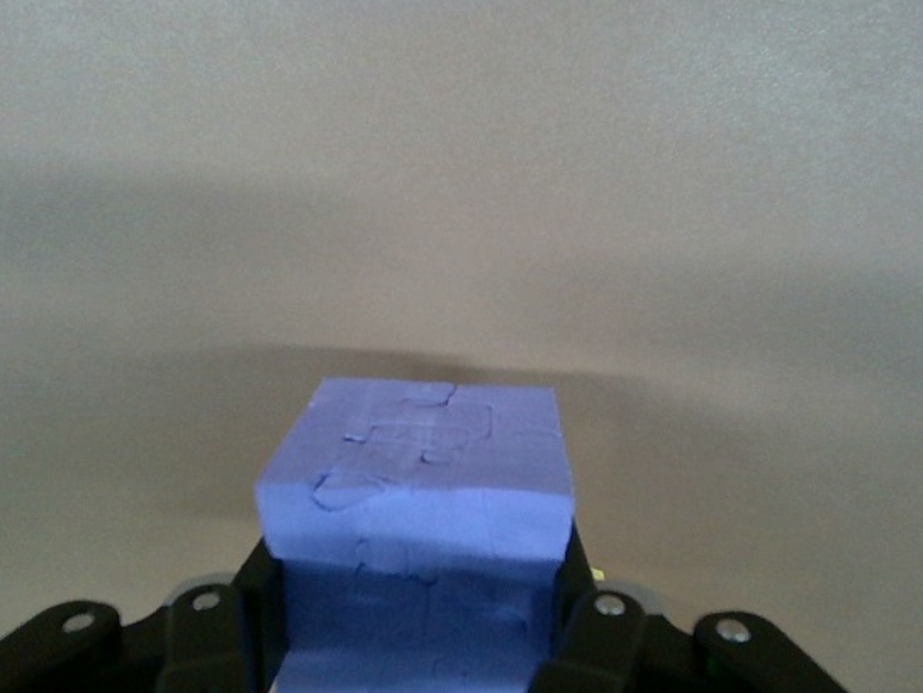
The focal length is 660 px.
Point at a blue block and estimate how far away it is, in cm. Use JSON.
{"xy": [418, 501], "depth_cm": 12.4}
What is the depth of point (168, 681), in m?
0.09
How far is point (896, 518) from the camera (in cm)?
24.2
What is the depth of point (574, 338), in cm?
22.5
